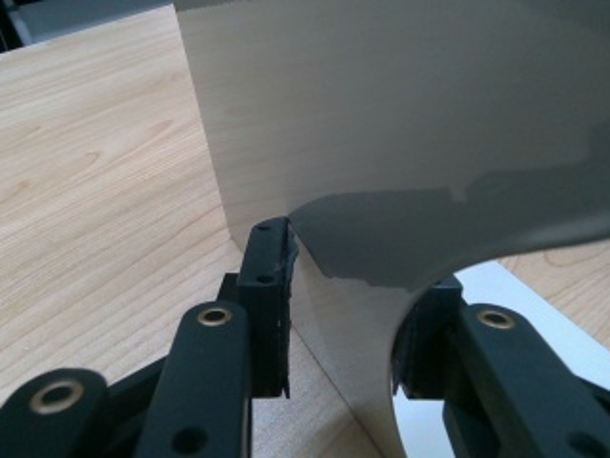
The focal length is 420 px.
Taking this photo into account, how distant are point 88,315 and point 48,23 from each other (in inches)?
66.86

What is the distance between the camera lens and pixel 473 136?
5.3 centimetres

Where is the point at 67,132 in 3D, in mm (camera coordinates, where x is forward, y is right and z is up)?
(264, -155, 63)

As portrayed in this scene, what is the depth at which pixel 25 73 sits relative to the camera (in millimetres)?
337

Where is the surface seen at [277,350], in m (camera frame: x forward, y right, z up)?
(0.078, -0.005, -0.023)

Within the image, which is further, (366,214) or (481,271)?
(481,271)

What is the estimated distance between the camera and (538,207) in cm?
4.9

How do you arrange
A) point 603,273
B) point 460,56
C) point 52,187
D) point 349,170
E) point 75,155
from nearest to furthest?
point 460,56 < point 349,170 < point 603,273 < point 52,187 < point 75,155

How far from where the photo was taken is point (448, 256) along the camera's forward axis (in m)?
0.063

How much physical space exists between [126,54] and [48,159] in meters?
0.158

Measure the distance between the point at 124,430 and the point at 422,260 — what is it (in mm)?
53

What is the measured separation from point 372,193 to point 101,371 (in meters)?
0.124

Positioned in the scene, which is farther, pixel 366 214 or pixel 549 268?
pixel 549 268

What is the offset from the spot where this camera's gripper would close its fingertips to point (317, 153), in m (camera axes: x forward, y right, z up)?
(-0.032, -0.003, 0.023)

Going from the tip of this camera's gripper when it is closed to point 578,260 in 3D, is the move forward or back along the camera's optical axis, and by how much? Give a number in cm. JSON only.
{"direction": "forward", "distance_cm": 5.8}

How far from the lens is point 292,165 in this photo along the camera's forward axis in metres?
0.092

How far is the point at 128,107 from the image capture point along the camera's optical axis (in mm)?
285

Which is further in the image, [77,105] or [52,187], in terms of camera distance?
[77,105]

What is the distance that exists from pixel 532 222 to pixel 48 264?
0.640 ft

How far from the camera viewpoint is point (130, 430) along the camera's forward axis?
0.198 feet

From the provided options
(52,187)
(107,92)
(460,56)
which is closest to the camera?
(460,56)

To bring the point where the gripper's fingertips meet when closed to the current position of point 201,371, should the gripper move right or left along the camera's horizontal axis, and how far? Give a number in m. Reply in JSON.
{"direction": "left", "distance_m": 0.020}

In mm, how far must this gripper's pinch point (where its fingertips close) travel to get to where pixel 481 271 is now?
87

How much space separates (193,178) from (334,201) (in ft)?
0.512

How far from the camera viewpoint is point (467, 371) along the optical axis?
0.070 meters

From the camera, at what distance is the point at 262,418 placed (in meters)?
0.131

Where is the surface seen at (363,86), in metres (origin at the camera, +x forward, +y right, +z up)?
(0.065, 0.009, 0.022)
